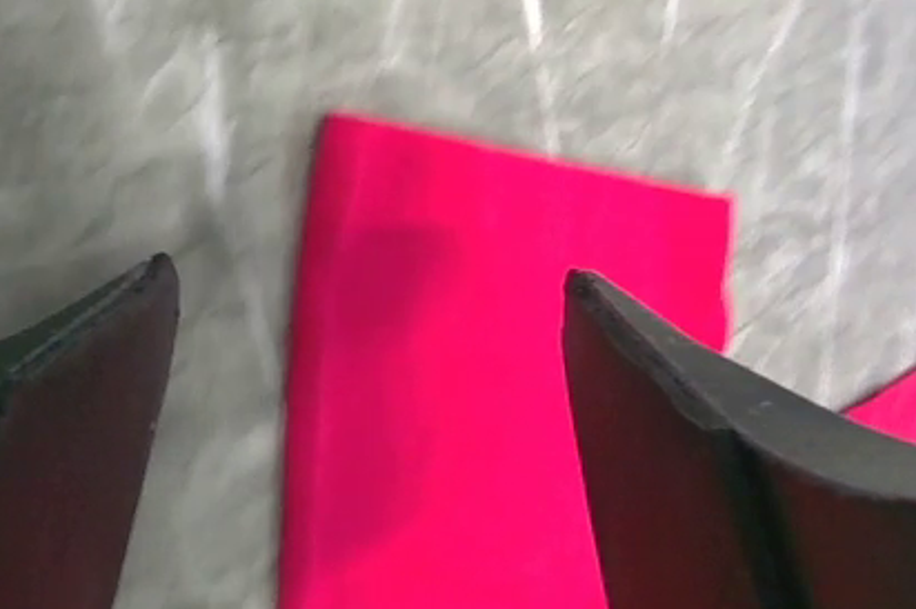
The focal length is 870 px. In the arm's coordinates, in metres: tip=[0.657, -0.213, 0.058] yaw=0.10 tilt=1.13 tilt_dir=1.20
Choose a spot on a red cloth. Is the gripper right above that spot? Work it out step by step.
Red cloth: at (441, 585)
Going straight down, the gripper lands at: (258, 275)
Error right in the picture ≈ 0.055 m
Error up in the picture ≈ -0.075 m
Picture right, in the arm's axes = (cos(yaw), sin(yaw)) = (cos(0.10), sin(0.10)) = (0.995, 0.100)
Picture up, in the arm's axes = (-sin(yaw), cos(yaw)) = (-0.100, 0.995)
Move = error right · picture right + error up · picture up = 0.055 · (0.995, 0.100) + (-0.075) · (-0.100, 0.995) = (0.062, -0.069) m
Goal = tip + move = (0.657, -0.213) + (0.062, -0.069) = (0.719, -0.282) m
Length of the move = √(0.062² + (-0.069)²) = 0.093 m
Lined up (within 0.02 m)? 0.093 ≥ 0.02, so no
